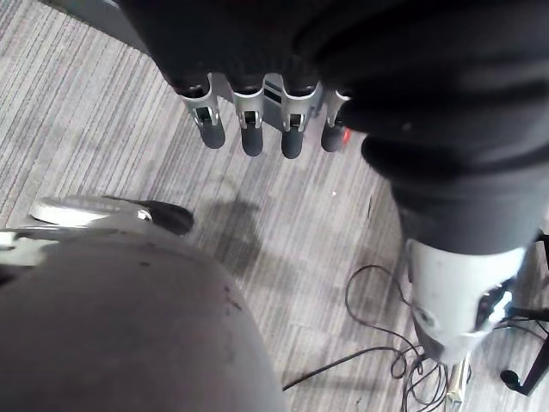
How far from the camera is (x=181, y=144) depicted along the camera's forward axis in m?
0.59

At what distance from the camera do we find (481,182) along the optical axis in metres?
0.06

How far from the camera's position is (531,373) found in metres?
0.78

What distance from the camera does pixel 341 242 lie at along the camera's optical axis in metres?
0.68

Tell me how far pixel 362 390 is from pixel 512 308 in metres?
0.54

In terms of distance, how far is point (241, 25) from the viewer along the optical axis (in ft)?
0.22

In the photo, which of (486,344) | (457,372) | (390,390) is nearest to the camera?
(457,372)

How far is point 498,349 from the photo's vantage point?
2.726 ft

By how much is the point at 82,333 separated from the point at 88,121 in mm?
565

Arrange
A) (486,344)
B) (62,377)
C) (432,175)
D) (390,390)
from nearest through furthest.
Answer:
(432,175), (62,377), (390,390), (486,344)

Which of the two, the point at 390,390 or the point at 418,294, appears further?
the point at 390,390

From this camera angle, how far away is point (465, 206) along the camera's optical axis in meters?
0.07

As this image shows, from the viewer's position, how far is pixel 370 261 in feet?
2.31

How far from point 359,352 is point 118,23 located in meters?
0.91

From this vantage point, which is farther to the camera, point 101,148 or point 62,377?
point 101,148

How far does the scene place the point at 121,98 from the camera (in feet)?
1.84

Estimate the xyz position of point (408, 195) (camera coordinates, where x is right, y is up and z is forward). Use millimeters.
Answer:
(38, 3, 74)

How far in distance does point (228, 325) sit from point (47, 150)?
0.58 metres

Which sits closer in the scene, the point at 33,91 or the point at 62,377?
the point at 62,377

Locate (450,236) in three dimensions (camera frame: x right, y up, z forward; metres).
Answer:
(0.051, -0.009, 0.074)

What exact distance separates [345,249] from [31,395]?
2.168ft

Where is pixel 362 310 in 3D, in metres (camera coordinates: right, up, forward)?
(0.239, -0.283, 0.693)

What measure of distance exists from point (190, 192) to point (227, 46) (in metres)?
0.55
